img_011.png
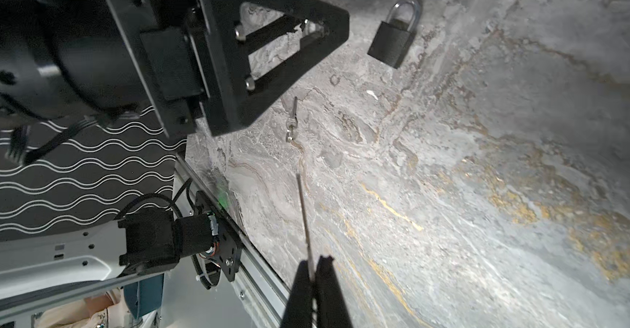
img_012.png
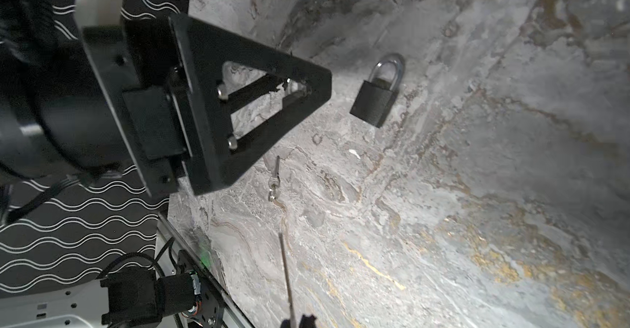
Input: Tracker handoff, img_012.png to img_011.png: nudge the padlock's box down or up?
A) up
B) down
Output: A)
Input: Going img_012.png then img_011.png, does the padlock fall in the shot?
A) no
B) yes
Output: A)
